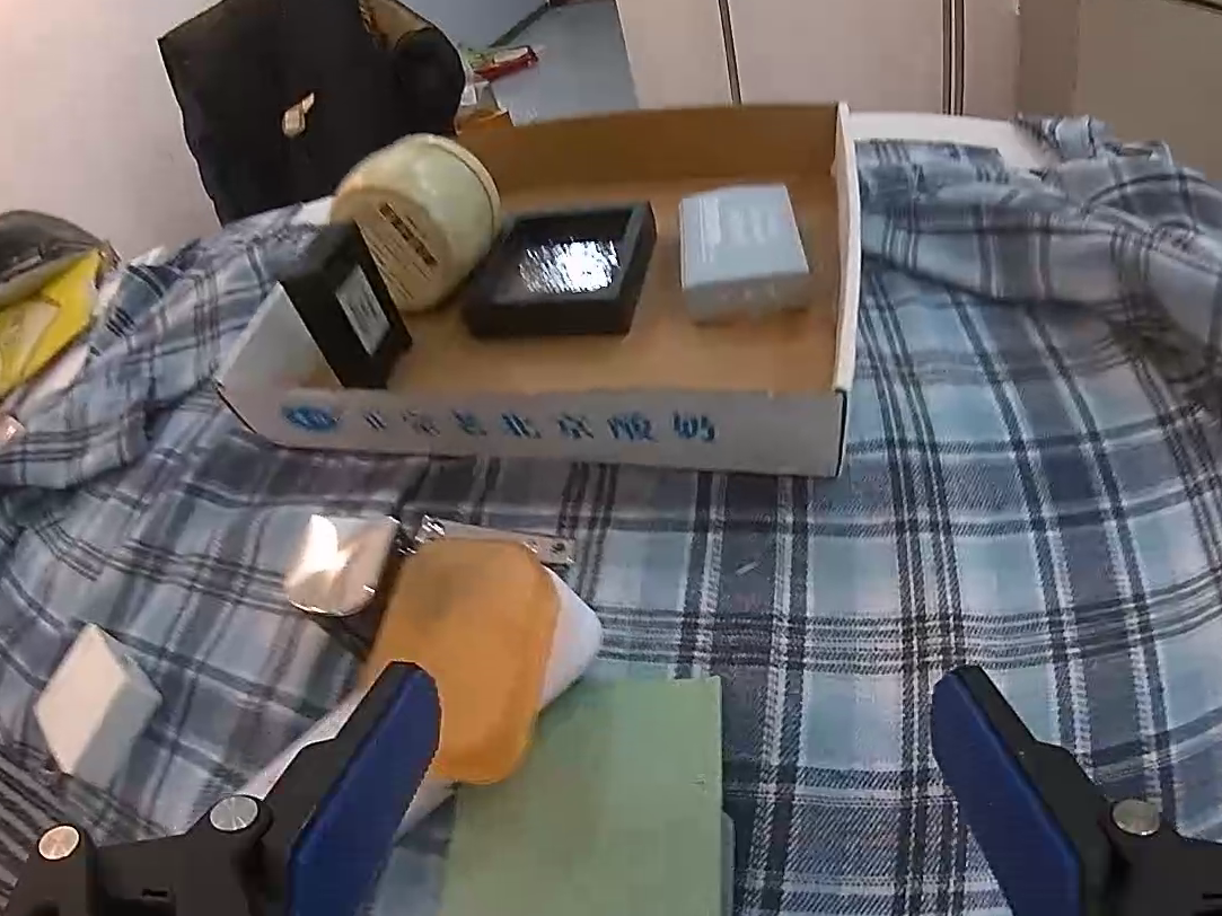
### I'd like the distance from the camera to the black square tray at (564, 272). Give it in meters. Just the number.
0.271

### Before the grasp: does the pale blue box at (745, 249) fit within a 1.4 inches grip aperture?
No.

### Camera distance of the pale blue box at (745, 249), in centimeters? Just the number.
25.1

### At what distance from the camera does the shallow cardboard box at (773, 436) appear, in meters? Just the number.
0.197

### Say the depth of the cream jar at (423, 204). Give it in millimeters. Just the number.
244

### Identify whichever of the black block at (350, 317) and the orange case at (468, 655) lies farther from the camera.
black block

